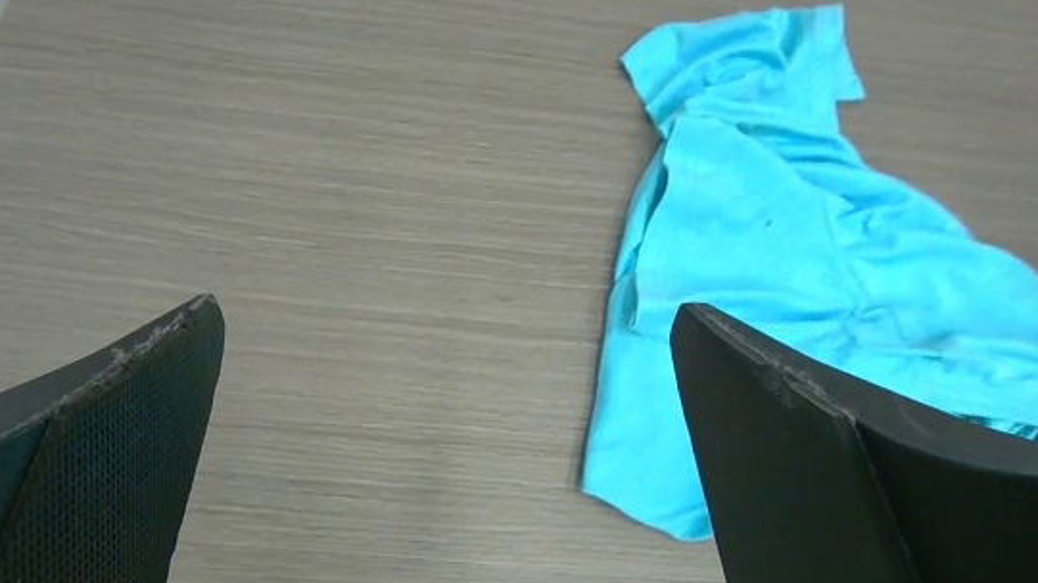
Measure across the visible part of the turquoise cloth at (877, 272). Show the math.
True size ~ 25.6 cm
Edge pixels: (616, 272), (1033, 272)
Size in pixels = 1033 - 616 = 417 px
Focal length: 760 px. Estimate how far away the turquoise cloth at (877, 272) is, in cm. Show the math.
Distance from the camera = focal length * true size / size in pixels = 760 * 25.6 / 417 = 46.7 cm
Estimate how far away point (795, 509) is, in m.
0.100
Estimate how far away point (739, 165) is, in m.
0.461
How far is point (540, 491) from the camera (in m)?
0.393
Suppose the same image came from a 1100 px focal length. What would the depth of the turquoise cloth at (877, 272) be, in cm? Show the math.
Distance from the camera = focal length * true size / size in pixels = 1100 * 25.6 / 417 = 67.5 cm
